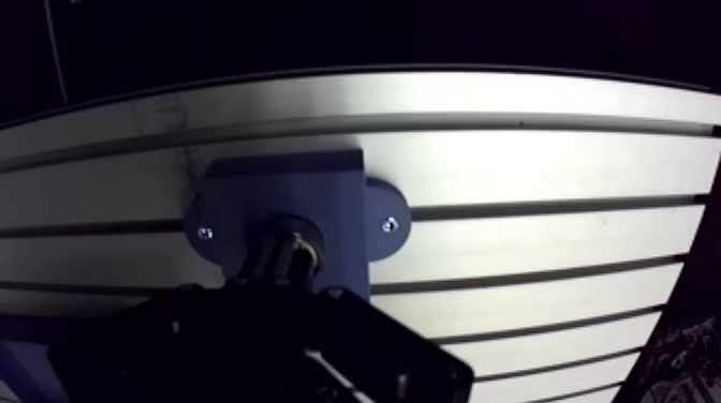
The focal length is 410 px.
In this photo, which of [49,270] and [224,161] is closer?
[224,161]

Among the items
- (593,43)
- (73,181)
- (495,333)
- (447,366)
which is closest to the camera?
(447,366)

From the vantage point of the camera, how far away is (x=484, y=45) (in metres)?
0.173

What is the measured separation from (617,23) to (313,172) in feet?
0.564

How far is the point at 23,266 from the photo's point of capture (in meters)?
0.232

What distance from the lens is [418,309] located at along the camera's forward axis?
0.812 feet

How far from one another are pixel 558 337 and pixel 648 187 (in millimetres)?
128

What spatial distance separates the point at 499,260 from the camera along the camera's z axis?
22.9 centimetres

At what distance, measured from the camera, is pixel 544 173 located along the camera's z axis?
7.95 inches

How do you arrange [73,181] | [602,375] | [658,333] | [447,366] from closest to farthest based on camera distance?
[447,366]
[73,181]
[602,375]
[658,333]

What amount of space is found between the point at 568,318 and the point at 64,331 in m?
0.375

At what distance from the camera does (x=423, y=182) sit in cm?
20.5

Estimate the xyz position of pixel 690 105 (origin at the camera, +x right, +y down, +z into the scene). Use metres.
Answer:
(0.199, -0.064, 0.179)

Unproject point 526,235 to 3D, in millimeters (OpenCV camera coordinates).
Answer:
(97, 13, 221)

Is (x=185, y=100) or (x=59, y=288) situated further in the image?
(x=59, y=288)

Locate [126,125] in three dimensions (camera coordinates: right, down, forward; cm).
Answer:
(-11.9, -4.5, 18.5)

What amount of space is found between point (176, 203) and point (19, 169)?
0.119 metres

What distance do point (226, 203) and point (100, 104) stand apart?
92 millimetres

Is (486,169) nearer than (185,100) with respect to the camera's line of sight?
No

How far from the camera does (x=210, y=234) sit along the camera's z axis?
0.208m

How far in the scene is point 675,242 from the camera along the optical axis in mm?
227

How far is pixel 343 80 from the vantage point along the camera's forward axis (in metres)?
0.179

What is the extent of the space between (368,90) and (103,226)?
0.180 m
